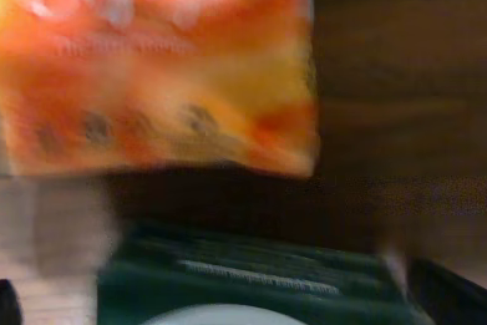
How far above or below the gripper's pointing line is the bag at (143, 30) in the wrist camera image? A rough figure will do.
Up: 6 centimeters

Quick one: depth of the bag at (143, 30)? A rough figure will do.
Roughly 6 centimeters

